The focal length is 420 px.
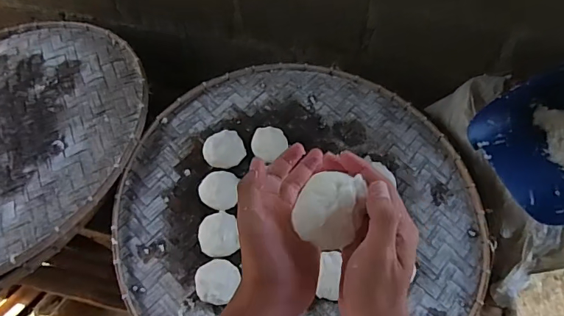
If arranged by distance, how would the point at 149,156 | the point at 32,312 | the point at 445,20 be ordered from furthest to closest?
the point at 32,312 → the point at 445,20 → the point at 149,156

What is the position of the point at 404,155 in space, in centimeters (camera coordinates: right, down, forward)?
(26.9, -0.6, 93.2)

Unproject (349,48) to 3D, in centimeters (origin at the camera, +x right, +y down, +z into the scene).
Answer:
(16.8, -27.3, 105.9)

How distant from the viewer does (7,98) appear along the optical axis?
948 millimetres

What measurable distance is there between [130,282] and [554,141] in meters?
0.965

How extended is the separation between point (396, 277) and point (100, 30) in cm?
103.7

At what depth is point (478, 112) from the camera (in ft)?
3.175

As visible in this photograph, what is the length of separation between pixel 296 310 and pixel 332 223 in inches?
3.16

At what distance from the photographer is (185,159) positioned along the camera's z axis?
0.884 meters

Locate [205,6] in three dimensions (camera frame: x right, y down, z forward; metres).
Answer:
(-0.187, -0.372, 1.040)

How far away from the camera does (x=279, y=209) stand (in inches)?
16.05

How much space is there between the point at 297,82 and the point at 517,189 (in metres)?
0.534

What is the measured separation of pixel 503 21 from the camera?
0.950 m

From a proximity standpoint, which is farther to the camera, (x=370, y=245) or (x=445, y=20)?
(x=445, y=20)

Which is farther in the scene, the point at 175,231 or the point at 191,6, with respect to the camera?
the point at 191,6

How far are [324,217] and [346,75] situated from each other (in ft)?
2.419

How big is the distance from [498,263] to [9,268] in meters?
1.012

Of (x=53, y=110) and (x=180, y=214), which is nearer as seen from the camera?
(x=180, y=214)

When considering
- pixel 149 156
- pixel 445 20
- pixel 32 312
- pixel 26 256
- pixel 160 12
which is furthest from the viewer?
pixel 32 312

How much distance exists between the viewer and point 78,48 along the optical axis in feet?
3.446

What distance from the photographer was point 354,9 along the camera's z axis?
3.170ft

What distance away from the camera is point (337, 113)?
977 millimetres

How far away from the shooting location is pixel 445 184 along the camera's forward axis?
35.35 inches
